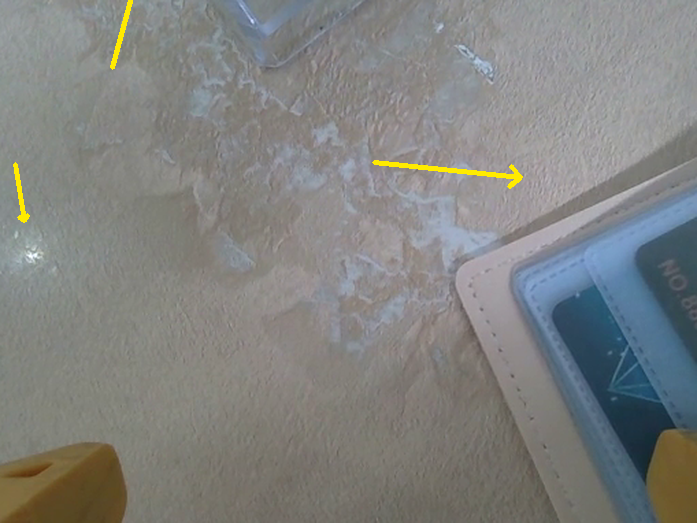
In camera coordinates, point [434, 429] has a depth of 0.110 metres.
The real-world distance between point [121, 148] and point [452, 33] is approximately 0.085 metres.
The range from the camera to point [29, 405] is 0.130 metres.
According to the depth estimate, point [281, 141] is 0.126 metres from the camera.
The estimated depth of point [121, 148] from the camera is 0.134 metres.
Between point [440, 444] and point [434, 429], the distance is 0.003 metres.
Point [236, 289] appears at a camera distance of 0.123 metres.
